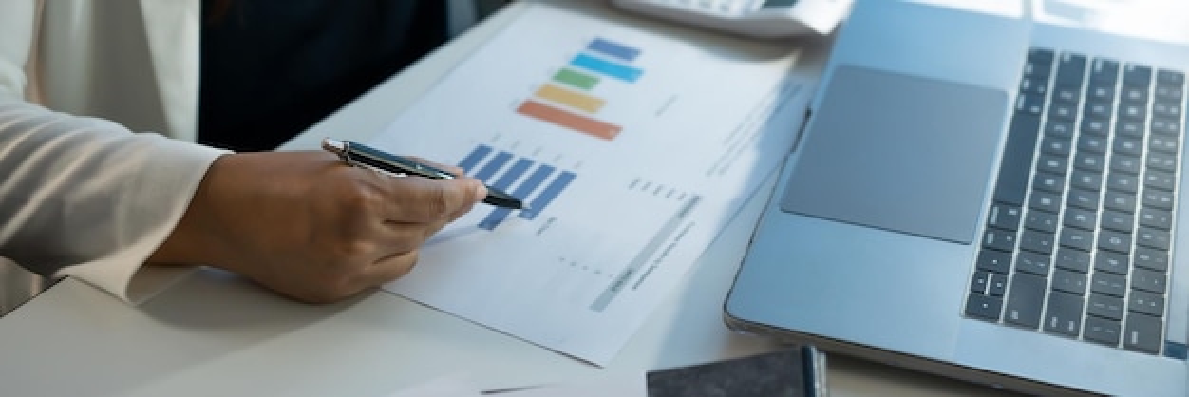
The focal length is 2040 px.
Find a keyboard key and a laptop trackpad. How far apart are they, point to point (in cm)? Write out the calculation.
Keyboard key: at (1017, 158), depth ≈ 108.0 cm
Laptop trackpad: at (899, 154), depth ≈ 108.6 cm
Offset across the image ≈ 6.2 cm
Depth offset = 108.6 - 108.0 = 0.6 cm
Total distance = √(offset across the image² + depth offset²) = √(6.2² + 0.6²) = 6.2 cm
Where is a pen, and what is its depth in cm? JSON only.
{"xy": [407, 168], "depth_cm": 103.1}
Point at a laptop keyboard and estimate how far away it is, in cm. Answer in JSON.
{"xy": [1083, 204], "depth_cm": 104.3}
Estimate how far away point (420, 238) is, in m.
1.04
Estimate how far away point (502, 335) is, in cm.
99.8
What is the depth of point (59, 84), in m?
1.24
